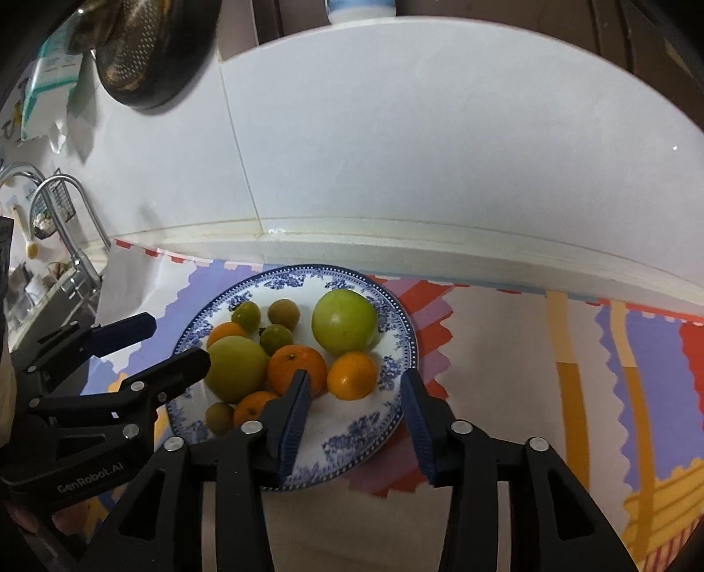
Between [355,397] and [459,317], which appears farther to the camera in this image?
[459,317]

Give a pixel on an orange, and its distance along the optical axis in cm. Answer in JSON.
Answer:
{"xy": [352, 374], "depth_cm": 17.1}

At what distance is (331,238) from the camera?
264 mm

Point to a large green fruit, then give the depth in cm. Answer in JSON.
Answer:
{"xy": [236, 368], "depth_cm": 16.5}

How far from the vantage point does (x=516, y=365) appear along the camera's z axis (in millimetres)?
184

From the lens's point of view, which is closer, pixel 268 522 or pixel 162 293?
pixel 268 522

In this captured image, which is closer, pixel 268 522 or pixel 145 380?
pixel 145 380

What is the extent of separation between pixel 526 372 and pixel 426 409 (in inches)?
5.87

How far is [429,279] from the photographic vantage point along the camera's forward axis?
0.832ft

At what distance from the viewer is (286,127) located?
19.9cm

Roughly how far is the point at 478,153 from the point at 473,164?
0.42 inches

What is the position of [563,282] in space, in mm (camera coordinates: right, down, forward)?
(201, -20, 207)

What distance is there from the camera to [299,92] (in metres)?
0.172

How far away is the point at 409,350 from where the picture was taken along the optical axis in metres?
0.195

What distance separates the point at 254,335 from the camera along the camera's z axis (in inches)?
9.16

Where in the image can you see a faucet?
(61, 229)

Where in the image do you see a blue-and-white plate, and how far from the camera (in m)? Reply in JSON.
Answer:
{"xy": [352, 440], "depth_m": 0.154}

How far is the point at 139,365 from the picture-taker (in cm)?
22.3

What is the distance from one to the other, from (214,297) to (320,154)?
0.644ft

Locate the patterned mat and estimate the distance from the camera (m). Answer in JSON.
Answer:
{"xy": [572, 374], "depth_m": 0.166}

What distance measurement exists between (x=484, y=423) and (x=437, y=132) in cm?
21.6

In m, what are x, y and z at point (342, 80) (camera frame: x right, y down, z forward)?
(-0.011, -0.173, 0.159)
